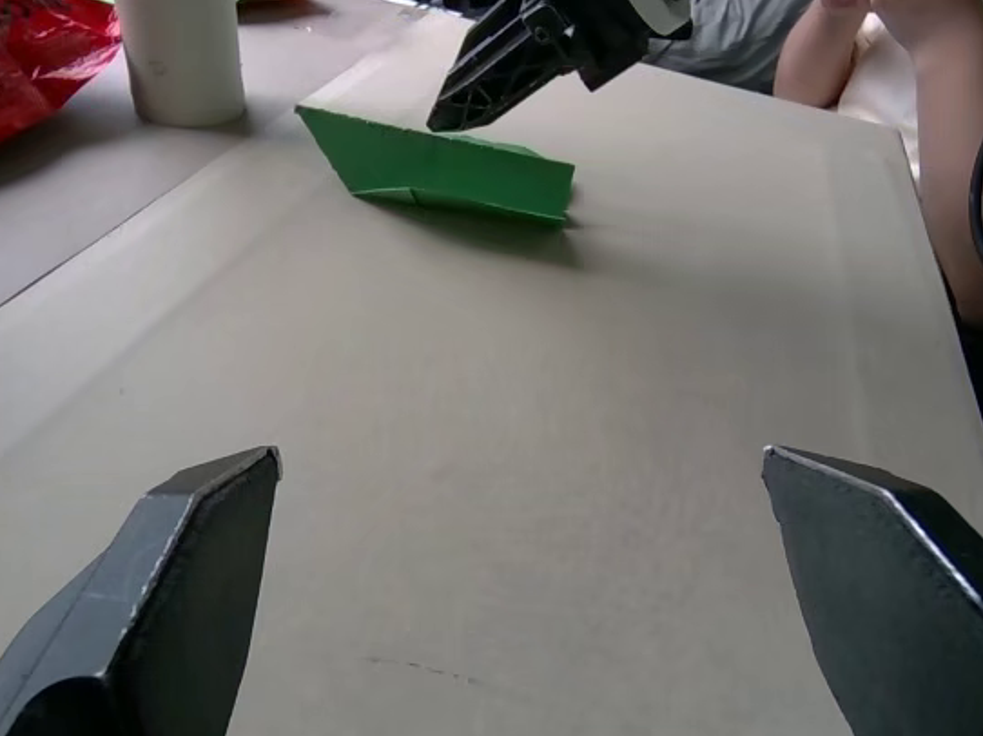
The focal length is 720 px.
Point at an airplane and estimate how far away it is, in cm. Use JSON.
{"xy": [434, 165], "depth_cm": 34.9}
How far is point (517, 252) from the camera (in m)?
0.346
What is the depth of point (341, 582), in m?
0.213
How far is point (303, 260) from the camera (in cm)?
32.1
